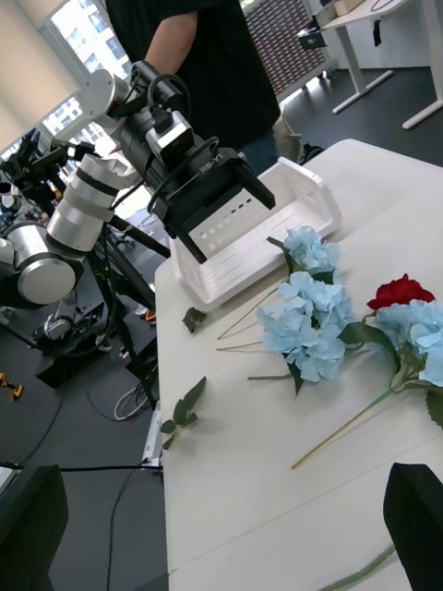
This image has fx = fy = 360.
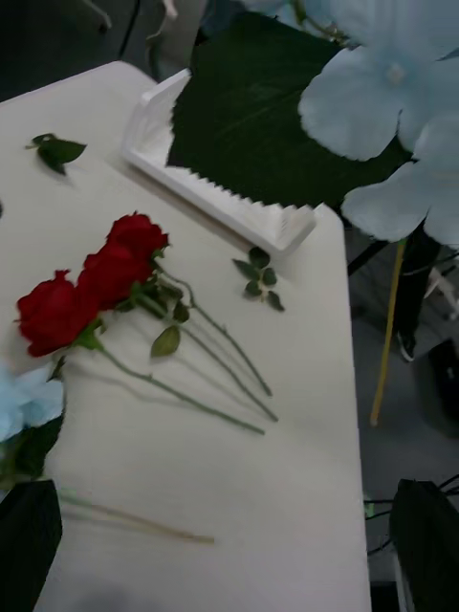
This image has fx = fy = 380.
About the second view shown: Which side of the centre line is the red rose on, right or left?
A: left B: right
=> A
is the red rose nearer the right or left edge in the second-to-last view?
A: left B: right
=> B
